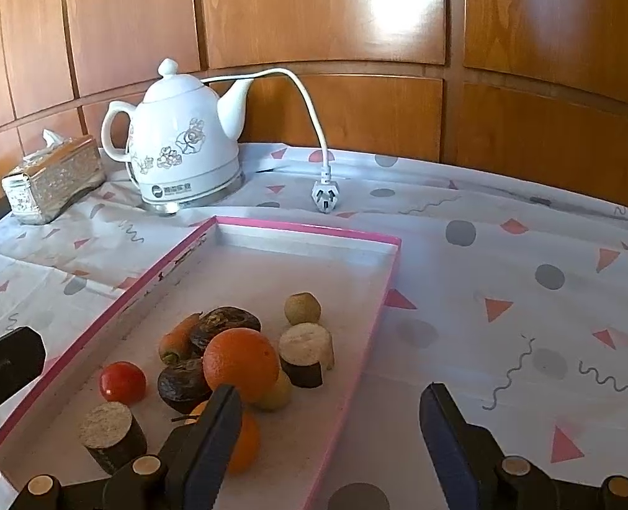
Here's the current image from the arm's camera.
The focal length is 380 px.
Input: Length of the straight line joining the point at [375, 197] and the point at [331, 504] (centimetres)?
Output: The distance is about 36.0 centimetres.
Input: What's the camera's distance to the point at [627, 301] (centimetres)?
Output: Roughly 27.1 centimetres.
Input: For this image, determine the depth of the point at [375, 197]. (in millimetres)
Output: It's 455 millimetres away.
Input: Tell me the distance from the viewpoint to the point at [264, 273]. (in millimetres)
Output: That's 325 millimetres.
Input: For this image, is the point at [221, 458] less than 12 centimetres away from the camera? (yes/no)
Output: Yes
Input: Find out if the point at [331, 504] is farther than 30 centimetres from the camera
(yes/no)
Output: No
